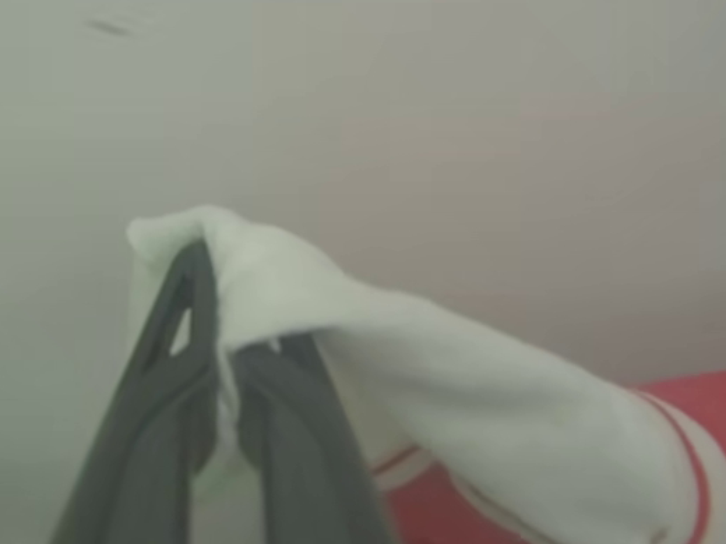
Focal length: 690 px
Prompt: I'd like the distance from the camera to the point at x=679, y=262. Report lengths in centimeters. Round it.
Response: Around 32 centimeters.

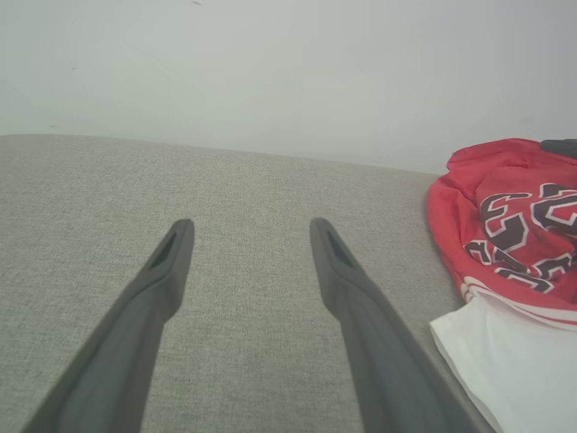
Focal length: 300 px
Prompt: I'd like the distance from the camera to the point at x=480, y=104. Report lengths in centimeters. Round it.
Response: Around 57 centimeters.

